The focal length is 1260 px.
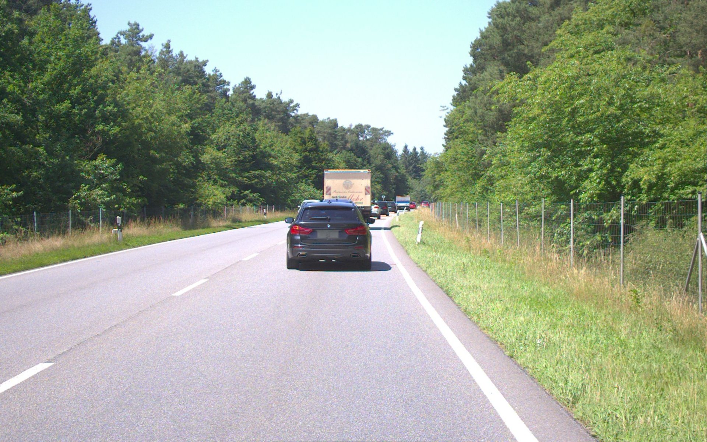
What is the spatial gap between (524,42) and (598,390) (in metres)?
71.8

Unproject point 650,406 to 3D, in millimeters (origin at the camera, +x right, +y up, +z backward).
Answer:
(2060, -1298, -8671)

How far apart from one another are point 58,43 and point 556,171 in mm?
32899

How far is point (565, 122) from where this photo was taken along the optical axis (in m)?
39.4

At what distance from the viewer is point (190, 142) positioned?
6817 cm

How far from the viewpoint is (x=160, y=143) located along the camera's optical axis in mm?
66421

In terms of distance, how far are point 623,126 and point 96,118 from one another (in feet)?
120

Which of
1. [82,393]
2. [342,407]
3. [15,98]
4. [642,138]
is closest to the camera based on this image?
[342,407]

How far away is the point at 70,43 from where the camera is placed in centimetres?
6261

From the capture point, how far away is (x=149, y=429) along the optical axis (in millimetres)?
8451

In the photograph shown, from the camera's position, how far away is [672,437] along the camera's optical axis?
751cm

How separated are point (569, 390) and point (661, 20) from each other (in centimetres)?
4017

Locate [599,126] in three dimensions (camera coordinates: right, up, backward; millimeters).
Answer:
(7852, 2827, -39943)

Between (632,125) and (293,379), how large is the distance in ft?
90.1

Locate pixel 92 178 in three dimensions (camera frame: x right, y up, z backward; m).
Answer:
(-11.58, 1.72, -56.55)

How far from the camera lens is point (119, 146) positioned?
2462 inches

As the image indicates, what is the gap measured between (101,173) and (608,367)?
46467 millimetres

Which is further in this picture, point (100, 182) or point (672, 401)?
point (100, 182)

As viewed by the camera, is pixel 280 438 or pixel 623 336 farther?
pixel 623 336

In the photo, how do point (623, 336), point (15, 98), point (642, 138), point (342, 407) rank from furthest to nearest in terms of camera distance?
point (15, 98), point (642, 138), point (623, 336), point (342, 407)

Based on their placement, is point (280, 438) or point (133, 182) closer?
point (280, 438)

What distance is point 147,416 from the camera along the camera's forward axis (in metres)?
8.82

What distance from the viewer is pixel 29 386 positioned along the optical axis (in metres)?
10.3
